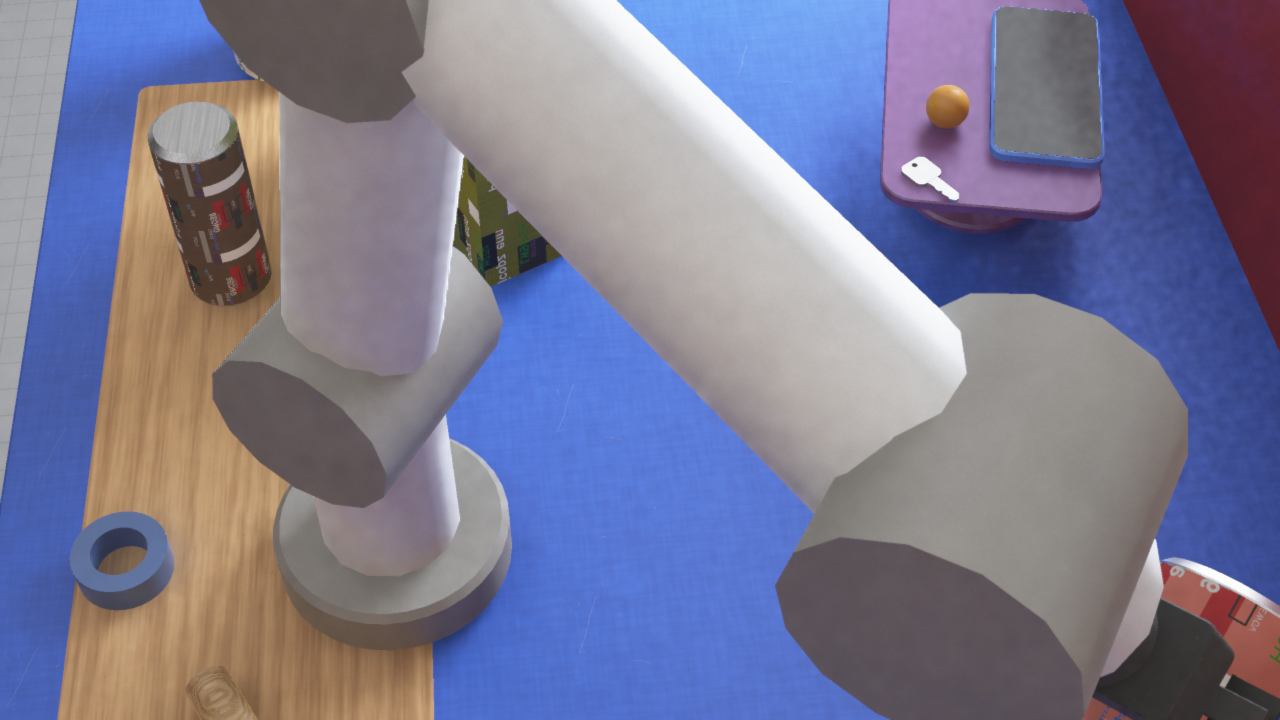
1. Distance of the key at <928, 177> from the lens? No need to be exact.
Around 108cm.
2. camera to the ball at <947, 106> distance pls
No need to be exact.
Around 109cm.
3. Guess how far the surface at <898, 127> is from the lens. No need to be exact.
Around 111cm.
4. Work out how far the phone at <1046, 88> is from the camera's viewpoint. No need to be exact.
Around 112cm.
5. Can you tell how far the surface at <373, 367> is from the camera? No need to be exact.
Around 82cm.
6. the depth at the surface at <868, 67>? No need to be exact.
Around 128cm.
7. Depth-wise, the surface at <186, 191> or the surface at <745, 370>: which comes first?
The surface at <745, 370>.
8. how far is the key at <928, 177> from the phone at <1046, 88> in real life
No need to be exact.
Around 11cm.
